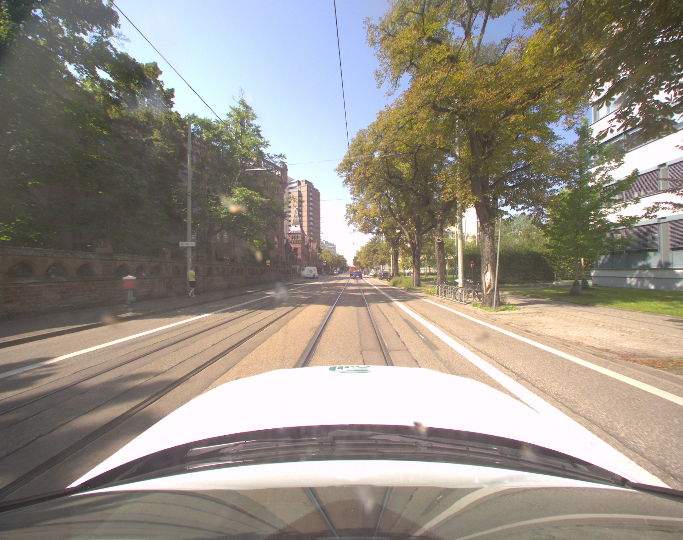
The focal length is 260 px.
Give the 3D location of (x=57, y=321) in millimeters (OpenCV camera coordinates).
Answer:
(-8860, 1611, 7853)

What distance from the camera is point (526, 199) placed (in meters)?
10.5

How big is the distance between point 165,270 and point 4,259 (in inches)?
261

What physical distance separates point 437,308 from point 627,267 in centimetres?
1598

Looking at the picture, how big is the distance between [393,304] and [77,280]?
12.5 m

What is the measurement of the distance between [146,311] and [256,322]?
19.0 feet

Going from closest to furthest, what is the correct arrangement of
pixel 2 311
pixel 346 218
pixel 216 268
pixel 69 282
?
pixel 2 311
pixel 69 282
pixel 216 268
pixel 346 218

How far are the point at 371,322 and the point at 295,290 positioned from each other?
14102 millimetres

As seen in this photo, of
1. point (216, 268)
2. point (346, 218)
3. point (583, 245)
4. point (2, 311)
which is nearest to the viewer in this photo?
point (2, 311)

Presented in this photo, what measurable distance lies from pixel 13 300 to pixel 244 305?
6807mm

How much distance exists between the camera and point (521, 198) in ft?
34.7

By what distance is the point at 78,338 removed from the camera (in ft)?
20.5

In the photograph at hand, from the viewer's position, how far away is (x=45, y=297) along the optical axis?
8.65 m

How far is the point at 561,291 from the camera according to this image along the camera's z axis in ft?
50.4

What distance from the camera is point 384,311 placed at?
9389mm

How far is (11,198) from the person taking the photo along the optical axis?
927cm

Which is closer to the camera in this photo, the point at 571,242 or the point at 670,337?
the point at 670,337

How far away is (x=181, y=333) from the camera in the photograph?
6.44 meters

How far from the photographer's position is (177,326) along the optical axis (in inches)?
291

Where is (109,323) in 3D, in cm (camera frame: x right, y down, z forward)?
(-760, 175, 820)

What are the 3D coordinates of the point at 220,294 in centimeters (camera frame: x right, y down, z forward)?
(-851, 173, 1736)

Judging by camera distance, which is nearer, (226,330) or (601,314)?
(226,330)

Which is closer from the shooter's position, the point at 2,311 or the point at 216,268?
the point at 2,311
